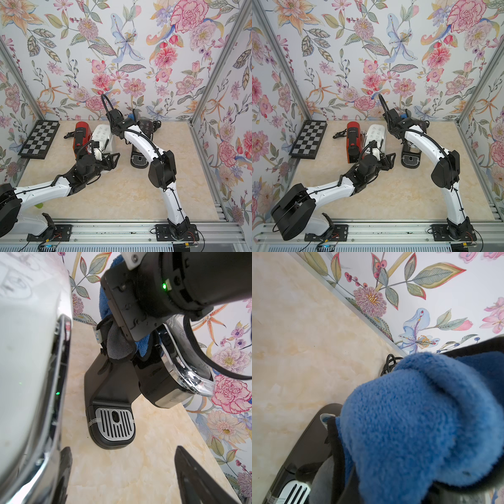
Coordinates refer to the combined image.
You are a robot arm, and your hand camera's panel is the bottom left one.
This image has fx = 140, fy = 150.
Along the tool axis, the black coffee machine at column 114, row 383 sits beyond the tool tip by 18.1 cm.
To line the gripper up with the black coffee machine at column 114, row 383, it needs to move 2.0 cm left.
